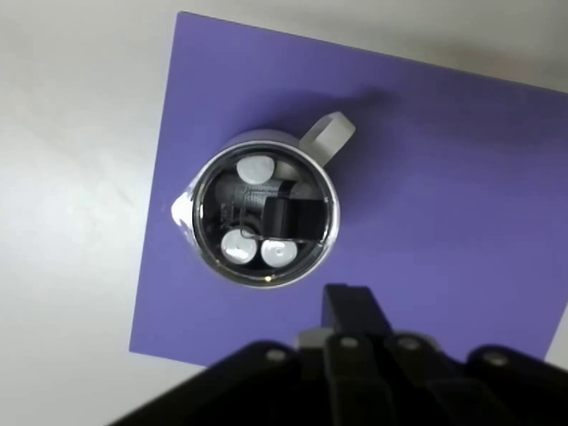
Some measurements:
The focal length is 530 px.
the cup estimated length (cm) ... 11
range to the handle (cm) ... 30
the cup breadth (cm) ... 8
